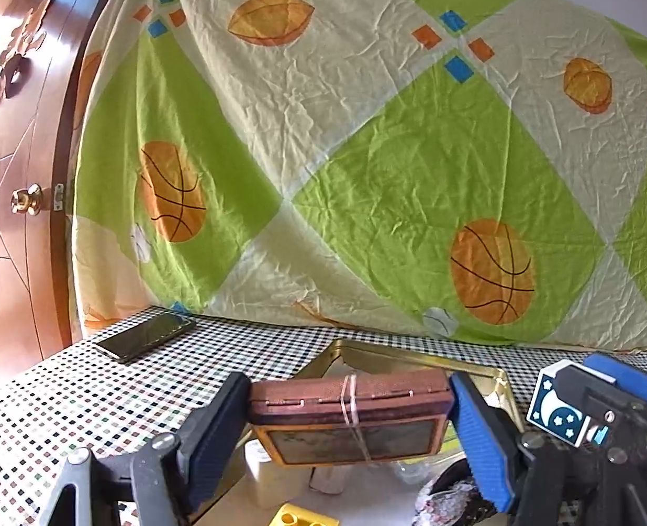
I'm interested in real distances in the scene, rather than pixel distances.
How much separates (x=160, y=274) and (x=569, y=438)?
0.553m

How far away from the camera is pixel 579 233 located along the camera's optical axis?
0.403 m

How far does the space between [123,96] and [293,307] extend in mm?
504

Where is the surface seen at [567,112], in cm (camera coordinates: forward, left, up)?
(37.7, -39.8, 26.7)

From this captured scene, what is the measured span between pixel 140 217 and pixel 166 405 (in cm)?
33.9

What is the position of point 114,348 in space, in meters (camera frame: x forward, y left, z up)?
(0.350, 0.281, -0.105)

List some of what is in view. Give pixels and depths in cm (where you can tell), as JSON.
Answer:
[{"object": "rubber band", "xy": [349, 414]}, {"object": "basketball-print sheet", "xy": [383, 144], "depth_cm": 42.0}, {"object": "wooden door", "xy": [7, 197]}, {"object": "white block", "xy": [268, 474], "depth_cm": 15.5}, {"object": "gold tin tray", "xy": [410, 359], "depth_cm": 33.0}, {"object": "phone", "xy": [145, 336], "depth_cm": 39.7}]

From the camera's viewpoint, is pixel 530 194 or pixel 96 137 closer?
pixel 530 194

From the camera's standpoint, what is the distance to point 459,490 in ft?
0.482

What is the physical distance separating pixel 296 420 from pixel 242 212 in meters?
0.410

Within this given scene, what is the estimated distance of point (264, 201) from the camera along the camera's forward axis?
0.471 m

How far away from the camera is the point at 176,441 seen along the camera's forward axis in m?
0.070

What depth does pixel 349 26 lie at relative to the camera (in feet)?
1.300

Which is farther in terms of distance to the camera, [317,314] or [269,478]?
[317,314]

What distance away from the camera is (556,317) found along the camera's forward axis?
0.427 metres

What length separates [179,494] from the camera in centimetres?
5.6

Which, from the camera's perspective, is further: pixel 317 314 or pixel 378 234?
pixel 317 314

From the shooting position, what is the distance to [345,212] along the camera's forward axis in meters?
0.448
